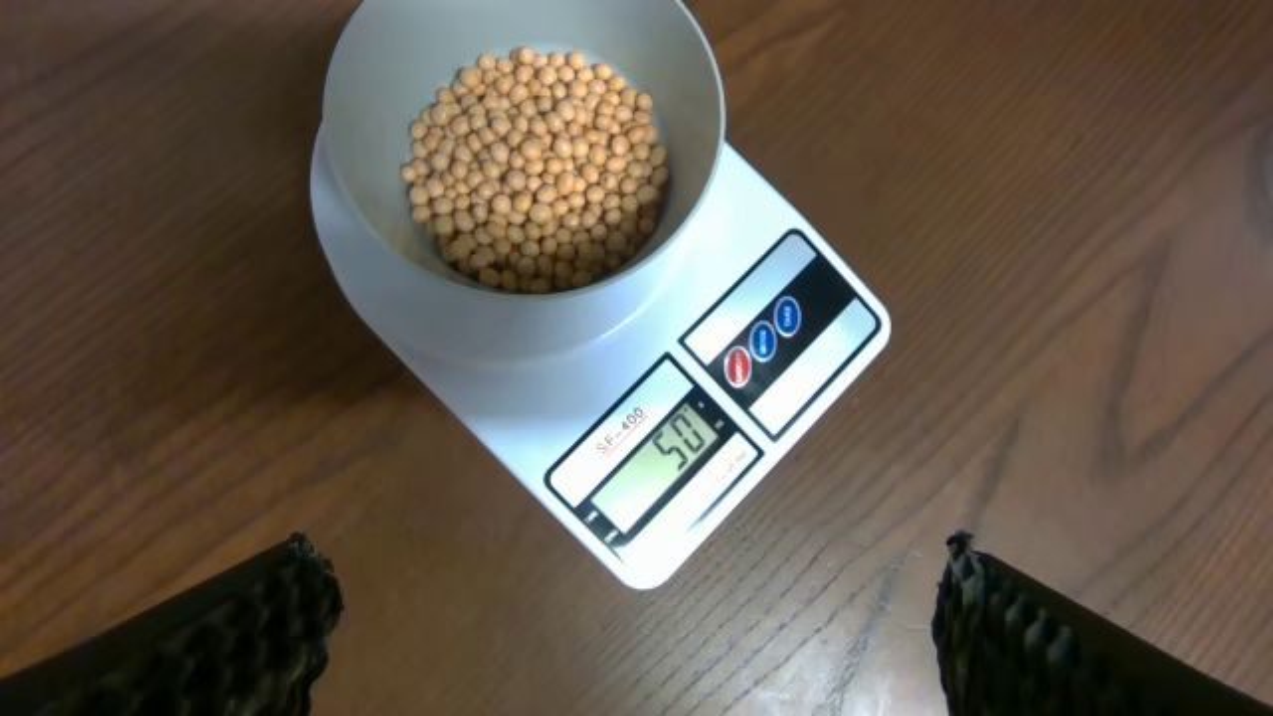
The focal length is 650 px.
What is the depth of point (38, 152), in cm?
26.3
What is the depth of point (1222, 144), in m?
0.306
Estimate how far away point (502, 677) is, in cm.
24.7
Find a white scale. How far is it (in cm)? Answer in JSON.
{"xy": [639, 426], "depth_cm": 24.6}
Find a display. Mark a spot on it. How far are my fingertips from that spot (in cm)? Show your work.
Where the fingertips would meet: at (634, 587), depth ≈ 9.5 cm
Display: at (687, 436), depth ≈ 24.8 cm
Forward = object depth − fingertip depth = 24.8 − 9.5 = 15.3 cm
Right of the fingertips ≈ 1.9 cm
Down from the fingertips ≈ -0.4 cm
Distance = √(forward² + right² + down²) = √(15.3² + 1.9² + (-0.4)²) = 15.4 cm
